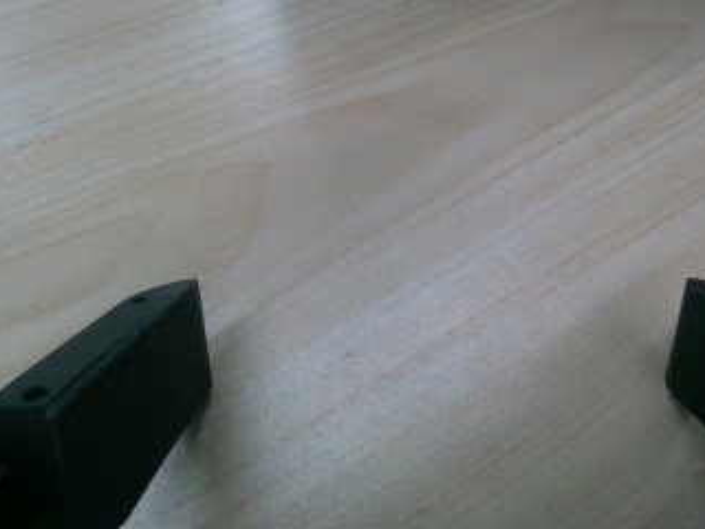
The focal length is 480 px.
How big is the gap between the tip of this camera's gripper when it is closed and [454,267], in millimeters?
17

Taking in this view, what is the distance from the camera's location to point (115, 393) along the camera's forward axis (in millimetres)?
69

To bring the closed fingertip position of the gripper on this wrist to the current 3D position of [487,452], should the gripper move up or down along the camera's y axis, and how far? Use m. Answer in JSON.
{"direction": "down", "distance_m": 0.034}

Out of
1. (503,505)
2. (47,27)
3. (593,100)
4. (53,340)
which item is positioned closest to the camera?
(503,505)

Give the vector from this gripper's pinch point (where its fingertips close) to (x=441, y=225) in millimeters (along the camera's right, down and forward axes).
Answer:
(6, -18, 19)

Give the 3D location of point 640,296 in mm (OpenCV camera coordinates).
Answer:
(75, 8, 118)

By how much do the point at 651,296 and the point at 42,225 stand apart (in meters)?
0.17

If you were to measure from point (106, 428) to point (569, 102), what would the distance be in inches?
6.01

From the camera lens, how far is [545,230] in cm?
12.9

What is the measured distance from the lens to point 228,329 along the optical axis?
122 mm

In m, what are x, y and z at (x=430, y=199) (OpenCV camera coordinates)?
(0.023, -0.019, 0.136)

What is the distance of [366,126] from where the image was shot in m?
0.15

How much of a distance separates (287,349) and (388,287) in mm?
30

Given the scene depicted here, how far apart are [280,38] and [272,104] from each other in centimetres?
3.2

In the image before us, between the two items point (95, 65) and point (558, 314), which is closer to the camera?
point (558, 314)

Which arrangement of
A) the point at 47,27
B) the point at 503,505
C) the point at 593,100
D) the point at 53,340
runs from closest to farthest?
1. the point at 503,505
2. the point at 53,340
3. the point at 593,100
4. the point at 47,27

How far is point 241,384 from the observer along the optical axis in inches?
4.53

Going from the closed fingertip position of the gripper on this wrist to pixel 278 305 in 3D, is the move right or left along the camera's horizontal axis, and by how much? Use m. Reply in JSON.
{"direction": "left", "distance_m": 0.037}

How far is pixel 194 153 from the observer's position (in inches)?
5.82

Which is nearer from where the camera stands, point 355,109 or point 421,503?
point 421,503

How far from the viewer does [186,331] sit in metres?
0.09

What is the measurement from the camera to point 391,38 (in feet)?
0.55

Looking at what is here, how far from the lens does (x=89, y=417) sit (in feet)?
0.21

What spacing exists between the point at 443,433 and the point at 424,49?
127 millimetres

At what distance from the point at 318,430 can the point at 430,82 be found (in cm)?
11.4

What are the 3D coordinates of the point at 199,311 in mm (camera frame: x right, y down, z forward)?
(-29, 9, 92)
